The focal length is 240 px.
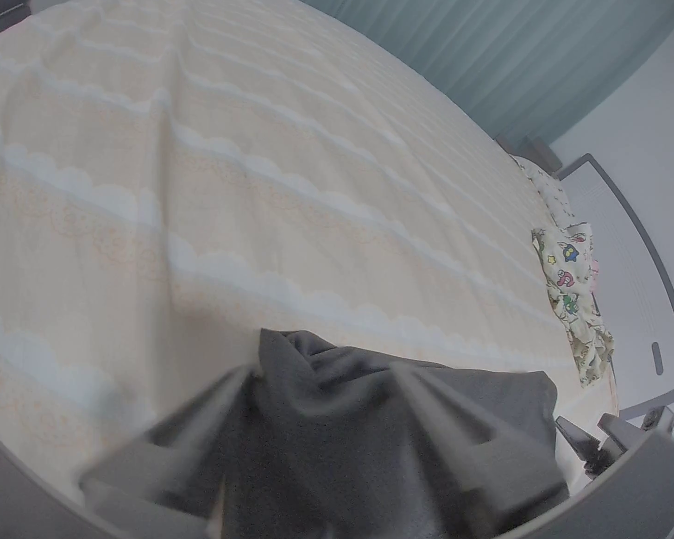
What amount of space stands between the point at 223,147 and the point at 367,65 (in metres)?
0.504

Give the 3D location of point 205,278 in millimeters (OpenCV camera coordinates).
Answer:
(-57, 5, 96)

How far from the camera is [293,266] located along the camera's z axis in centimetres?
12.3

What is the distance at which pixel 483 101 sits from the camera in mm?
1179

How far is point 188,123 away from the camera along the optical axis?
0.395ft

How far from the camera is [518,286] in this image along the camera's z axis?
11.87 inches

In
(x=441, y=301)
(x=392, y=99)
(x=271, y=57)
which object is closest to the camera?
(x=441, y=301)

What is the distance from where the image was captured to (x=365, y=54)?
0.496 meters

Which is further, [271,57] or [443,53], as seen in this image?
[443,53]

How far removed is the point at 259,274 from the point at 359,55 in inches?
24.79

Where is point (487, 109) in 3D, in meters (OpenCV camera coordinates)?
(1.009, -1.013, 1.228)

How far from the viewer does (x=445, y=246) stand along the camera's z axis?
0.221m

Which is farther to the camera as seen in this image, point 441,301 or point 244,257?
point 441,301

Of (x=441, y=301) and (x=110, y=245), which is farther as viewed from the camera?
(x=441, y=301)

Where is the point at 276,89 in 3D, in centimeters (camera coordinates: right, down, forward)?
(-5.7, -17.3, 18.9)

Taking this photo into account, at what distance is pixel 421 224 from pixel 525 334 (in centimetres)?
20.9

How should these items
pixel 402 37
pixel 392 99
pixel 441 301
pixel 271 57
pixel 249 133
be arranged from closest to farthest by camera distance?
pixel 249 133, pixel 441 301, pixel 271 57, pixel 392 99, pixel 402 37

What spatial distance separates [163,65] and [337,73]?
0.828 ft

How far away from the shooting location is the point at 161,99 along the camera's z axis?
114 mm

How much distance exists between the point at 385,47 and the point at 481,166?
1.076m

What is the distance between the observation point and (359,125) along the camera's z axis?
23.8 centimetres

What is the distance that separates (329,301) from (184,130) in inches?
5.39

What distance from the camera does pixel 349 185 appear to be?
0.586 feet
